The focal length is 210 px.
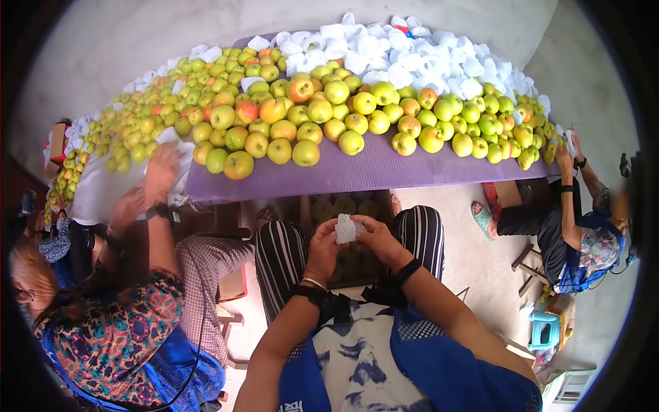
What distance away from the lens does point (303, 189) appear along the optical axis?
49.8 cm

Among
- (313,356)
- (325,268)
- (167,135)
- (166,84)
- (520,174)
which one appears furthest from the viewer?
(166,84)

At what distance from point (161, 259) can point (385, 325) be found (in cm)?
43.9

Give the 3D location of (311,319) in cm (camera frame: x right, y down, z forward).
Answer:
(-2.2, 21.9, 35.6)

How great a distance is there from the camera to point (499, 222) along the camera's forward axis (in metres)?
0.77

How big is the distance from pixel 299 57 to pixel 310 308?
0.71 metres

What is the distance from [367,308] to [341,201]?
48.6 cm

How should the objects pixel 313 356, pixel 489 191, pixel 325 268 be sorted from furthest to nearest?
pixel 489 191 > pixel 325 268 > pixel 313 356

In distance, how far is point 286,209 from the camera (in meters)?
0.90

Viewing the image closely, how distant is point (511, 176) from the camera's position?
50.0cm

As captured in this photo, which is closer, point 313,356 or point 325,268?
point 313,356

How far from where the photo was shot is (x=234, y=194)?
0.49m

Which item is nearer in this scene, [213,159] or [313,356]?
[313,356]

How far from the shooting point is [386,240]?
0.43 metres

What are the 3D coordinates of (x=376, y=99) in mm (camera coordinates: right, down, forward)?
(138, -271, 484)

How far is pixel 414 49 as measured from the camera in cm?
53.8

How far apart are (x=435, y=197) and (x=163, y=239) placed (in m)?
1.09

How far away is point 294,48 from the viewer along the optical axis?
0.58m

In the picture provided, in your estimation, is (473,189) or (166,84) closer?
(166,84)

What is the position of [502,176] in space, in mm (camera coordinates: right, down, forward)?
(591, -91, 503)

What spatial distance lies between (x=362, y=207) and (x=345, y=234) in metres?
0.39

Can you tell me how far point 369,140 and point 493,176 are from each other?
1.415 feet

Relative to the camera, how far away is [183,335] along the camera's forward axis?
1.209ft
